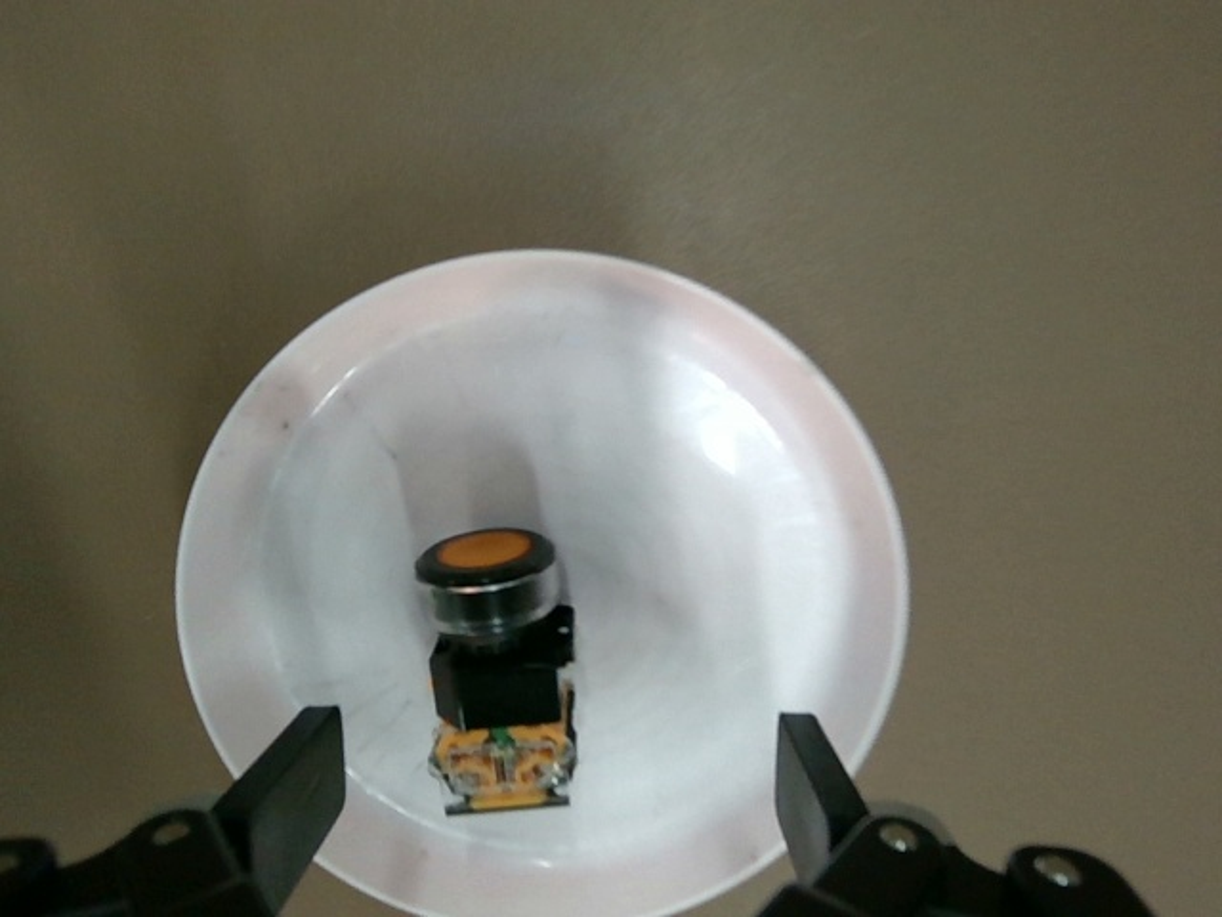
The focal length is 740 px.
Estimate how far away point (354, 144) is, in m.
0.18
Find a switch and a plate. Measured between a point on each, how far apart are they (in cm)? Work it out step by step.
Switch: pixel (493, 660), depth ≈ 17.5 cm
Plate: pixel (764, 478), depth ≈ 19.3 cm
Offset across the image ≈ 8.0 cm
Depth offset = 19.3 − 17.5 = 1.8 cm
Distance = √(offset across the image² + depth offset²) = √(8.0² + 1.8²) = 8.2 cm
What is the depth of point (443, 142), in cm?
17.9
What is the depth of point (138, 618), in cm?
20.0
